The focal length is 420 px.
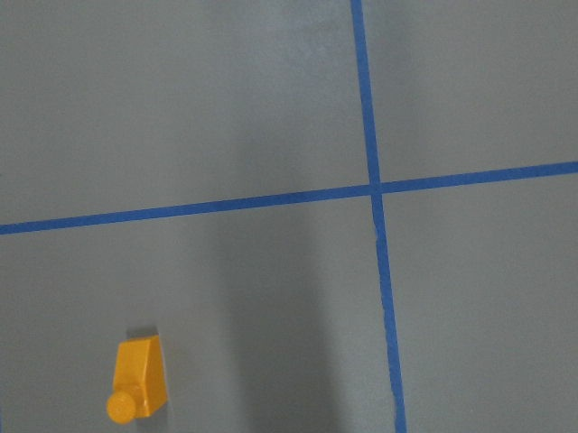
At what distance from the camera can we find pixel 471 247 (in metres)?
0.364

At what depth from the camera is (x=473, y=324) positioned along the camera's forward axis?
1.186 feet

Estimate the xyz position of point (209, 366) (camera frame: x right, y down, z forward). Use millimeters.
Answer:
(-75, 143, 393)

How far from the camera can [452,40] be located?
14.62 inches

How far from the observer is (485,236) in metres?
0.362

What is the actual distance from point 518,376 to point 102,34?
0.504 metres

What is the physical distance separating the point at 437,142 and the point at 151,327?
1.043 ft

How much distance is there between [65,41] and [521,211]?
468 millimetres

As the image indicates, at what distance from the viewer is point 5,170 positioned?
43.0cm

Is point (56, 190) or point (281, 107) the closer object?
point (281, 107)

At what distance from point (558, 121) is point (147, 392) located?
42.5 centimetres

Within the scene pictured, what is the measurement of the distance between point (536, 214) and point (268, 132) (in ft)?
0.807

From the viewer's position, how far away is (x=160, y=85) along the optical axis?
1.342 ft

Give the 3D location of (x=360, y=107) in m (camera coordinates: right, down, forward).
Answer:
(0.064, -0.098, 0.381)

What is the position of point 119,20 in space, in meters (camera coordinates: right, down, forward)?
(-0.171, -0.195, 0.417)

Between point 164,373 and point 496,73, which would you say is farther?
point 164,373

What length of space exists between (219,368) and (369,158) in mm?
240

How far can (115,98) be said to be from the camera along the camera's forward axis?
16.35 inches

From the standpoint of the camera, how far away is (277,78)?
1.288 feet

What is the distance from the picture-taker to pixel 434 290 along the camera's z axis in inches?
14.44
